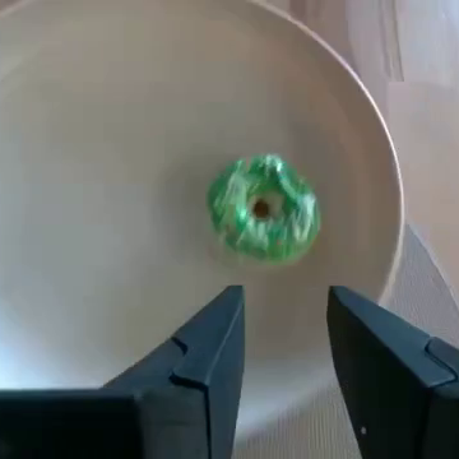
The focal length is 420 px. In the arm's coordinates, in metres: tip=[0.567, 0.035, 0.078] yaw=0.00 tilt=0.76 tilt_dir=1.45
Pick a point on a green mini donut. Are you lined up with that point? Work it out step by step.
Green mini donut: pixel (262, 207)
Going straight down, the gripper lands at: (265, 333)
Gap right in the picture ≈ -0.003 m
Gap up in the picture ≈ 0.046 m
Picture right, in the arm's axes = (cos(yaw), sin(yaw)) = (cos(0.00), sin(0.00)) = (1.000, 0.000)
Picture up, in the arm's axes = (-sin(yaw), cos(yaw)) = (0.000, 1.000)
Move = gap right × picture right + gap up × picture up = -0.003 × (1.000, 0.000) + 0.046 × (0.000, 1.000) = (-0.003, 0.046) m
New position = tip + move = (0.567, 0.035) + (-0.003, 0.046) = (0.564, 0.081) m
Distance to move = √((-0.003)² + 0.046²) = 0.046 m
Lined up (within 0.02 m)? 0.046 ≥ 0.02, so no
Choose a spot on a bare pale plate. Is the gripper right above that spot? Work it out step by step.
Bare pale plate: pixel (31, 191)
Going straight down, the gripper lands at: (265, 333)
Gap right in the picture ≈ -0.093 m
Gap up in the picture ≈ 0.052 m
Picture right, in the arm's axes = (cos(yaw), sin(yaw)) = (cos(0.00), sin(0.00)) = (1.000, 0.000)
Picture up, in the arm's axes = (-sin(yaw), cos(yaw)) = (0.000, 1.000)
Move = gap right × picture right + gap up × picture up = -0.093 × (1.000, 0.000) + 0.052 × (0.000, 1.000) = (-0.093, 0.052) m
New position = tip + move = (0.567, 0.035) + (-0.093, 0.052) = (0.474, 0.087) m
Distance to move = √((-0.093)² + 0.052²) = 0.107 m
Lined up (within 0.02 m)? 0.107 ≥ 0.02, so no
